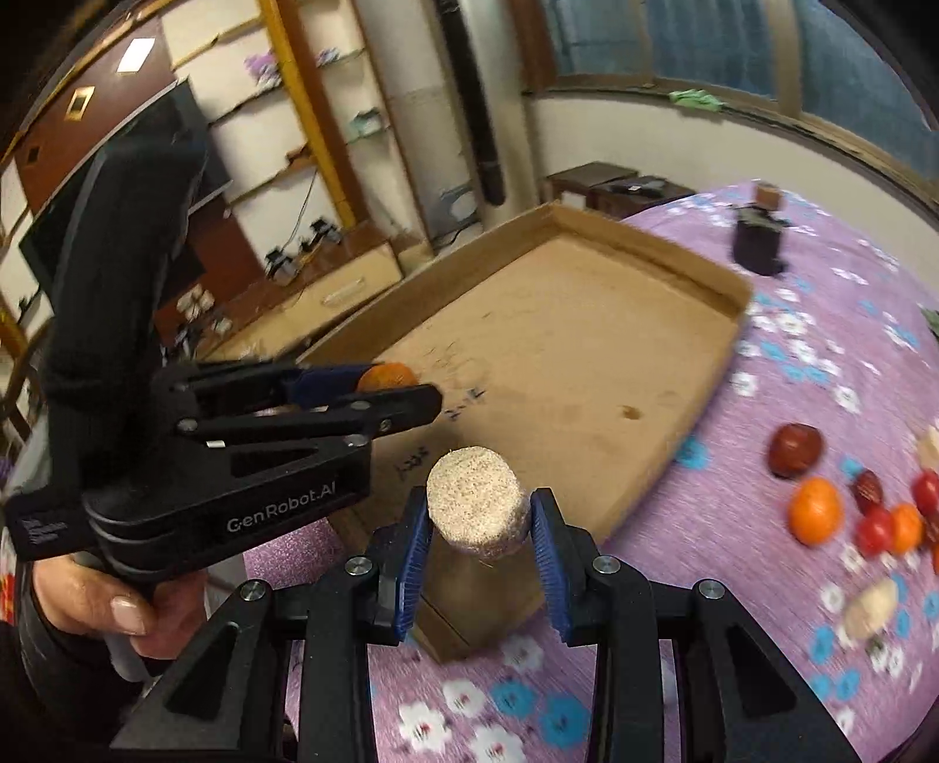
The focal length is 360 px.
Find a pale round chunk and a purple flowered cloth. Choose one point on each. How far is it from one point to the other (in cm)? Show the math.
Pale round chunk: at (477, 502), depth ≈ 10.2 cm
Purple flowered cloth: at (487, 708), depth ≈ 11.9 cm
Difference across the image ≈ 10.8 cm
Depth difference = 11.9 - 10.2 = 1.7 cm
Distance = sqrt(difference across the image^2 + depth difference^2) = sqrt(10.8^2 + 1.7^2) = 10.9 cm
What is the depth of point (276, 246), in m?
1.573
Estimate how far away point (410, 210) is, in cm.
179.0
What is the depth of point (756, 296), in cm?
24.4
